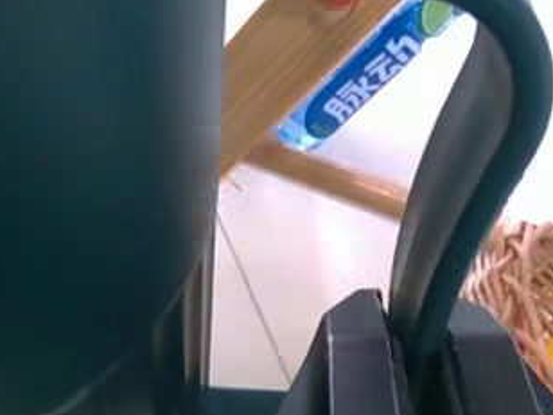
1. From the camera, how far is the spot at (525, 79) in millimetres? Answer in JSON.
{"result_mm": 60}
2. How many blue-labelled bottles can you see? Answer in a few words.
One bottle
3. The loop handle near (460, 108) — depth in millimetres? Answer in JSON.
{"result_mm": 70}
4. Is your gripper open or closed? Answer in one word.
Closed
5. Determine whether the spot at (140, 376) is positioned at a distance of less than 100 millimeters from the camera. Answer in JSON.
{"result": true}
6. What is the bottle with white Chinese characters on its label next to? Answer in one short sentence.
The bottle is next to a wooden beam.
